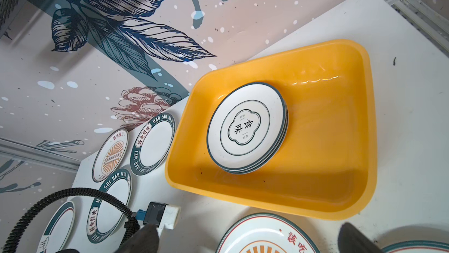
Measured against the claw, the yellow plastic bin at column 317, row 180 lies right.
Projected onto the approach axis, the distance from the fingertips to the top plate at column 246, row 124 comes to 10.6 inches.
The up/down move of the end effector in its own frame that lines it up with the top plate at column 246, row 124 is 3.0 inches down.
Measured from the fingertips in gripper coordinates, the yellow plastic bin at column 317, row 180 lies 4.3 inches right, 4.2 inches down and 6.1 inches forward.
